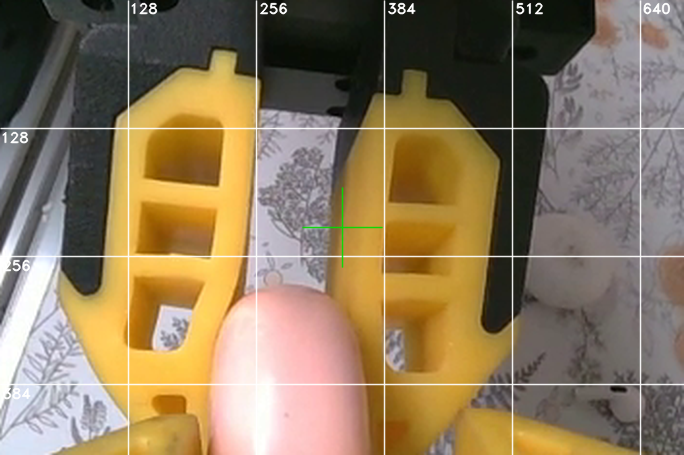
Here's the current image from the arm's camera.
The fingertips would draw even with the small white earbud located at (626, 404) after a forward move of 19.8 cm.
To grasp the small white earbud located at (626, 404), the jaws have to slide right.
